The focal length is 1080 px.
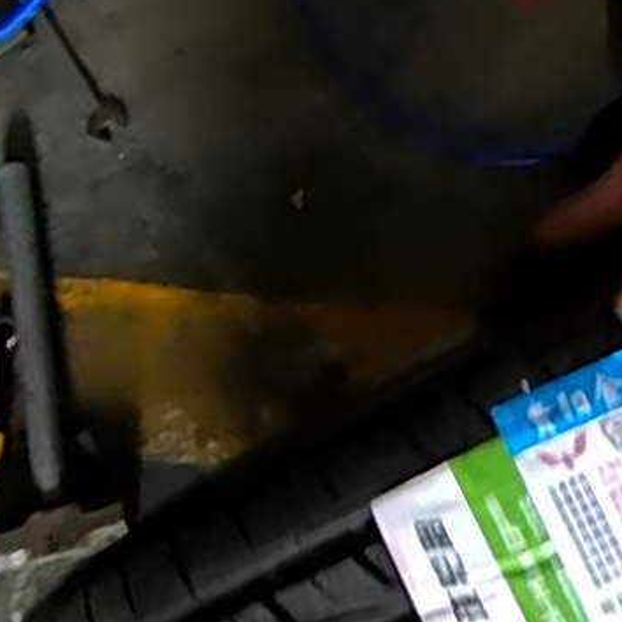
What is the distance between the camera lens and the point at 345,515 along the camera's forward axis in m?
0.33

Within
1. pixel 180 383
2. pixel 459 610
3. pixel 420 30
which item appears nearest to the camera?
pixel 459 610

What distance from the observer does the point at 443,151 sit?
94.0cm

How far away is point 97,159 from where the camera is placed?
3.075 feet

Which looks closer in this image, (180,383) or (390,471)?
(390,471)

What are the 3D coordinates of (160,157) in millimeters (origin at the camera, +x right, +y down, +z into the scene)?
(-130, -134, 944)

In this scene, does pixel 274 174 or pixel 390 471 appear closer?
pixel 390 471

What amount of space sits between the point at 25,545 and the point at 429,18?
57.3 cm

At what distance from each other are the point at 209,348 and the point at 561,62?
15.73 inches

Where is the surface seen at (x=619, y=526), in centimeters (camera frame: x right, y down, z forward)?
(9.0, 6.3, 31.1)

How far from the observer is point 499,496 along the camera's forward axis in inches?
12.54

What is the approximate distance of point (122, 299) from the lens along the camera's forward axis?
0.91 m

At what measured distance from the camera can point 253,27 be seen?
0.99 meters

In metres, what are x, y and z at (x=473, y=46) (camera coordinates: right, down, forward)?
(0.148, -0.241, 0.964)

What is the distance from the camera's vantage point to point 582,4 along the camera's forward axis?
959mm

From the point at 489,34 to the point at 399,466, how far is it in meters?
0.72

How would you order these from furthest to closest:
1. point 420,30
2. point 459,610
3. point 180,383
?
point 420,30 > point 180,383 > point 459,610

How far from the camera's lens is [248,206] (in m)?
0.93

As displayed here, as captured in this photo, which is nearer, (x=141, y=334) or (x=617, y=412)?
(x=617, y=412)

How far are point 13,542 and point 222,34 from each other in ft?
1.56

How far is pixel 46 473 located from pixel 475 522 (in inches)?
22.14

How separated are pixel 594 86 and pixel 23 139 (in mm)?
499

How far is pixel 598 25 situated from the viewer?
942 millimetres
